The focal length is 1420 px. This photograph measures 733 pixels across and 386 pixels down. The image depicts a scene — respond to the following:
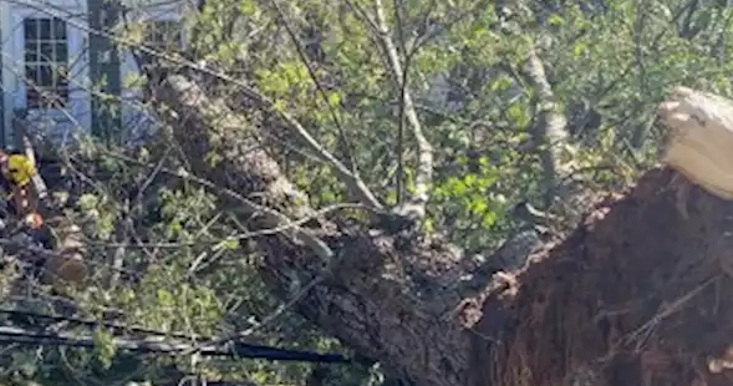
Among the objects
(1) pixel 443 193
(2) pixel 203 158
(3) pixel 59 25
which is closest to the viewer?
(1) pixel 443 193

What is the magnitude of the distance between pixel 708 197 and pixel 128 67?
20.6 ft

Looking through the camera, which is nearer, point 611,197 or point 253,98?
point 611,197

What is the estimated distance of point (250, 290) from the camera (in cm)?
735

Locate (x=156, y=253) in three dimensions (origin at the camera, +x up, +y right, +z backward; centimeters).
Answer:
(-30, -105, -703)

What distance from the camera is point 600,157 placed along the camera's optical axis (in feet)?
19.7

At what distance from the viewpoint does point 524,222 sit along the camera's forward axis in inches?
247

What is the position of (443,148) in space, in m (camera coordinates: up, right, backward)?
(0.22, 0.38, -7.05)

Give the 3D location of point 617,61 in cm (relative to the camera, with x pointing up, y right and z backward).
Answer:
(61, 117, -675)

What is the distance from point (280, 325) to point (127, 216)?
128 centimetres

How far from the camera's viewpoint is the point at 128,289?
7208mm

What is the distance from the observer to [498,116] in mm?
6988

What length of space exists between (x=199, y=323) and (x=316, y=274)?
0.69 meters

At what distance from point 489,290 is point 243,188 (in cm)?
331

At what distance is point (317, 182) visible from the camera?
7.35 meters

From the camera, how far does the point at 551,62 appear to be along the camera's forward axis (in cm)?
697

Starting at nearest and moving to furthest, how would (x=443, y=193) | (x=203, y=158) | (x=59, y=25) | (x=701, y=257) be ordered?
(x=701, y=257), (x=443, y=193), (x=203, y=158), (x=59, y=25)

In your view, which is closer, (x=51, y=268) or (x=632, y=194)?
(x=632, y=194)

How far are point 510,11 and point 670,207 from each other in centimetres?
377

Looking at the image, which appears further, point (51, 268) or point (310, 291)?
point (51, 268)

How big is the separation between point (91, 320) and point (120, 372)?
1.39 meters

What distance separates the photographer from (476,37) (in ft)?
21.2

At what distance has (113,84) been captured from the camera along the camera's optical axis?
29.8ft
